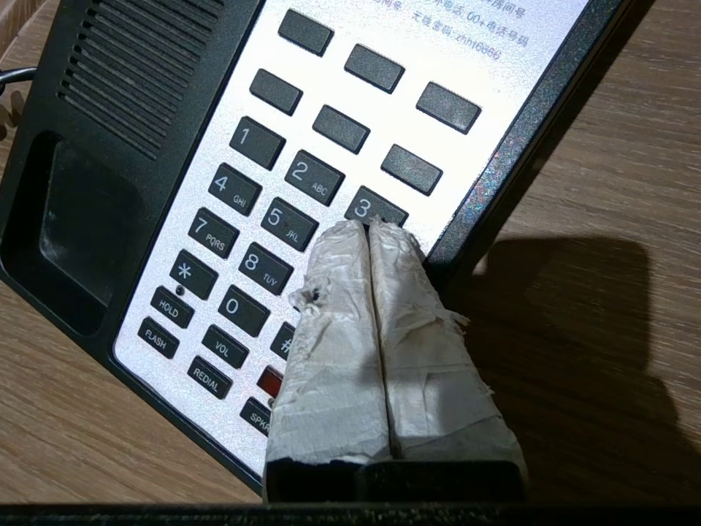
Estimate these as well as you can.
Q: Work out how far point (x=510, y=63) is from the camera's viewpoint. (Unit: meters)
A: Point (x=510, y=63) sits about 0.114 meters away.
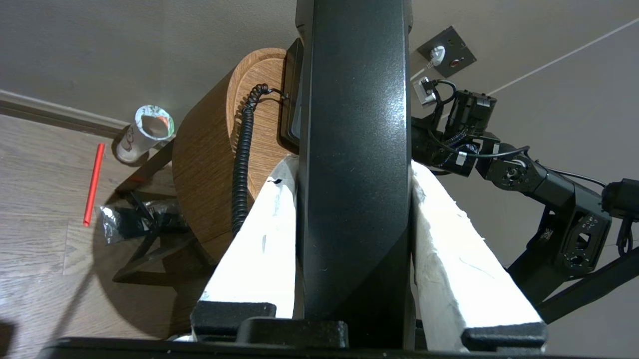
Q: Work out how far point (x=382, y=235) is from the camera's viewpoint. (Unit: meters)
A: Point (x=382, y=235) sits about 0.092 meters away.
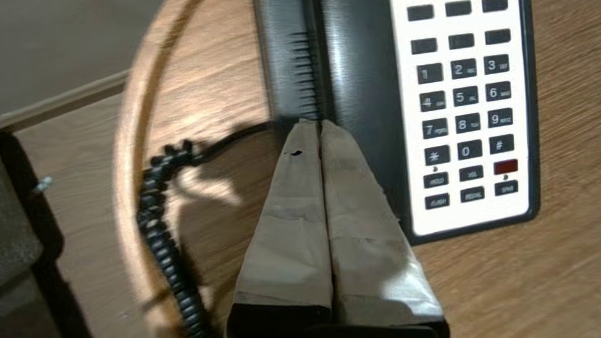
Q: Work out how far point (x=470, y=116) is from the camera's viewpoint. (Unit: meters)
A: Point (x=470, y=116) sits about 0.229 meters away.
